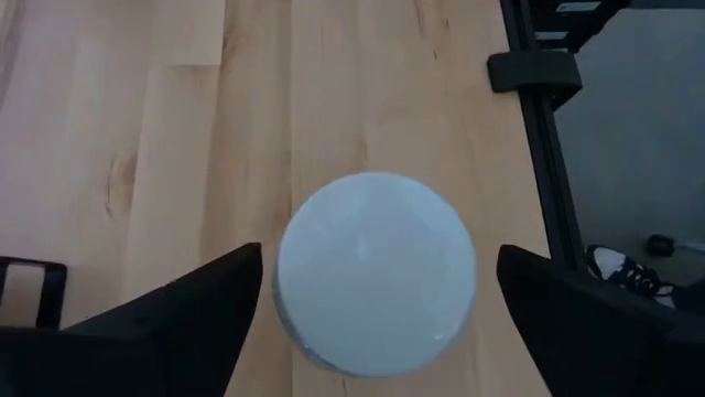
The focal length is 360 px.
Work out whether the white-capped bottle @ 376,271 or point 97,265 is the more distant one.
point 97,265
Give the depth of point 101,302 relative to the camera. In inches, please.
approximately 7.5 in
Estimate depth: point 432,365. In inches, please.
approximately 7.4 in
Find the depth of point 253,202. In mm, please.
approximately 209 mm
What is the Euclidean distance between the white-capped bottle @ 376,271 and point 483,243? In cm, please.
approximately 14.0 cm
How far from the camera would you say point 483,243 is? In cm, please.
approximately 20.7 cm
